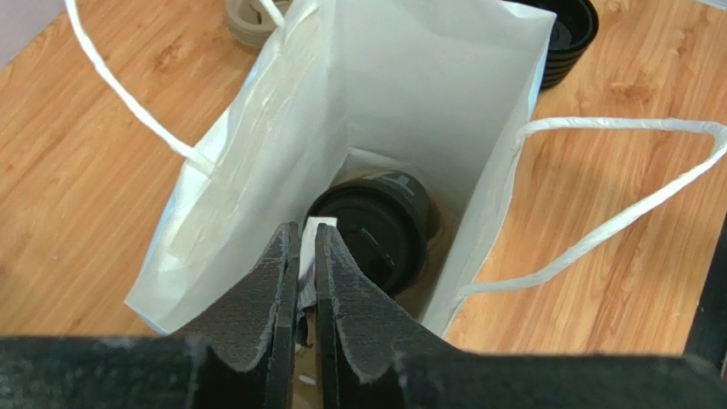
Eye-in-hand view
Tell me how far into the scene the white paper bag @ x=422, y=79 sits, measured from the camera.
roughly 350 mm
Tell me how far into the scene the point at x=170, y=48 sits, measured from the camera.
roughly 576 mm
Tell me how far into the scene the black coffee cup @ x=372, y=230 sits, measured from the camera.
roughly 382 mm
